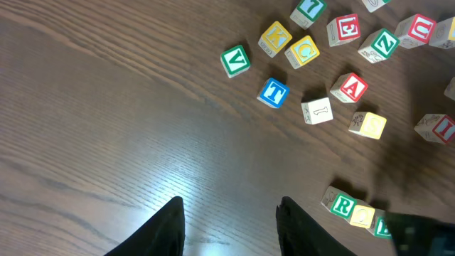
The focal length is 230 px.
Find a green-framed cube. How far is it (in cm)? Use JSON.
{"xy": [236, 63], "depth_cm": 29.5}
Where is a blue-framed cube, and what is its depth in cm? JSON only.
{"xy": [274, 92], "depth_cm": 30.0}
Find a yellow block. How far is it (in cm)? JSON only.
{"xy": [277, 36], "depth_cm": 29.4}
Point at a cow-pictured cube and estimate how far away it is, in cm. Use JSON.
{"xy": [343, 28], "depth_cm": 29.5}
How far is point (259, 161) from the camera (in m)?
0.339
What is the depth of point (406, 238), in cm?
24.8
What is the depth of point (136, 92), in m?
0.325
